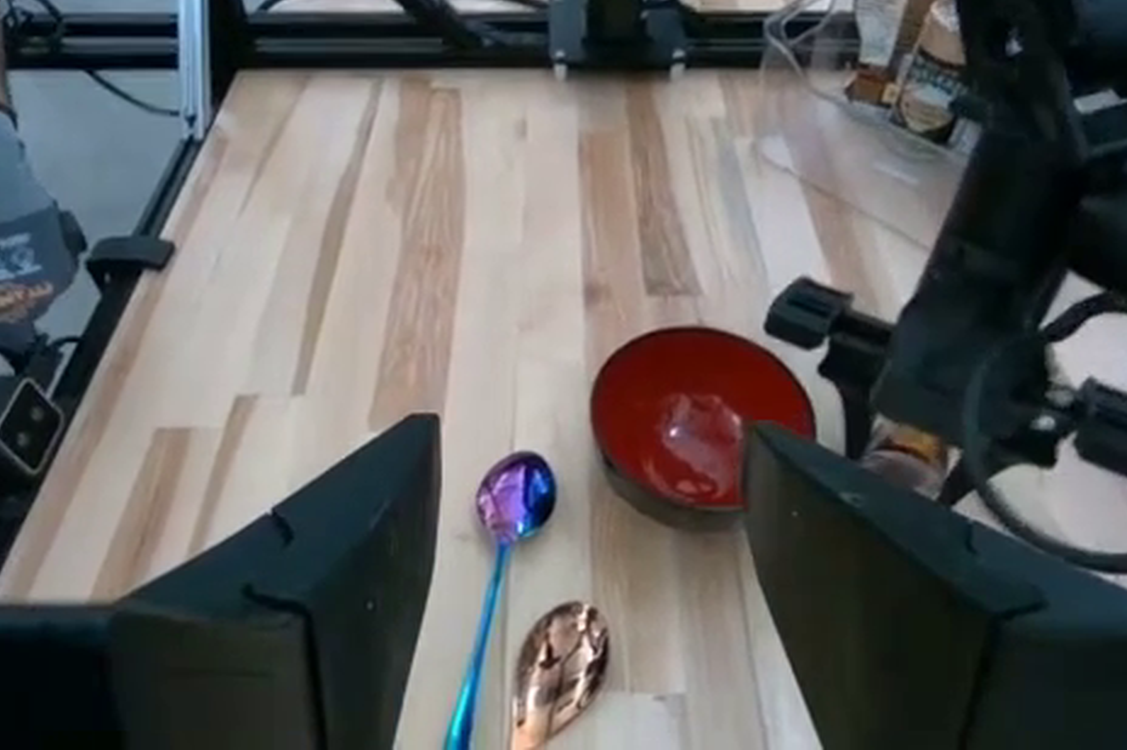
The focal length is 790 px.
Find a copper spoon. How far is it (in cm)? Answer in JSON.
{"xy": [564, 651], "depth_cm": 36.8}
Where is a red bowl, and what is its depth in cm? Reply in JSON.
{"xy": [691, 382], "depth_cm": 44.6}
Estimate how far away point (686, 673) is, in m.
0.385
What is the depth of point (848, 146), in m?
0.657
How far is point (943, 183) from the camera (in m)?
0.617
